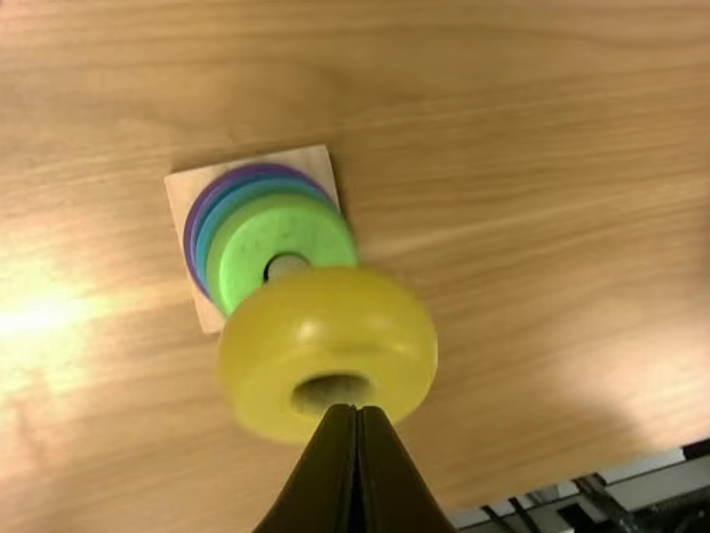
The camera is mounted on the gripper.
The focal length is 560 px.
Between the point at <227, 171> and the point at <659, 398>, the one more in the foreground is the point at <227, 171>.
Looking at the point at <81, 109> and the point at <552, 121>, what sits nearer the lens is the point at <81, 109>.
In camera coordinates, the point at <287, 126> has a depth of 11.8 in.
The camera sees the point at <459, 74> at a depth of 12.5 in.
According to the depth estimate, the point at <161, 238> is 11.6 in from the camera.
